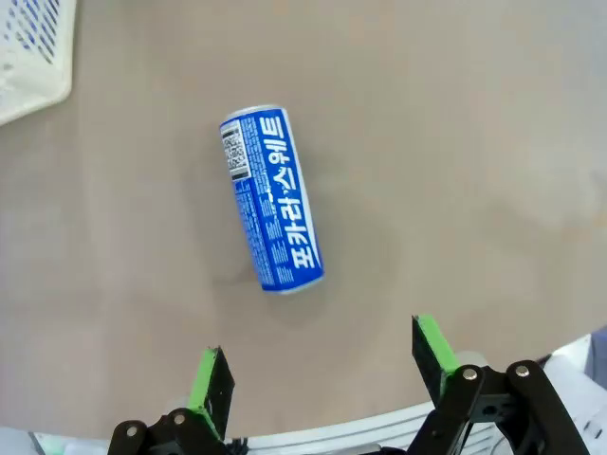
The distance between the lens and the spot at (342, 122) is 11.4 inches.
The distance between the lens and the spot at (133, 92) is 10.4 inches.
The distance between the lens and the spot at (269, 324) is 11.9 inches.
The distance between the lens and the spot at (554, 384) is 17.1 inches.
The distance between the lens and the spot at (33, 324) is 10.8 inches.
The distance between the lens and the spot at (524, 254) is 12.9 inches.
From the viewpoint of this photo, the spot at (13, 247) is 10.4 inches away.
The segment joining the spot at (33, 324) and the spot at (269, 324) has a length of 10.1 inches.
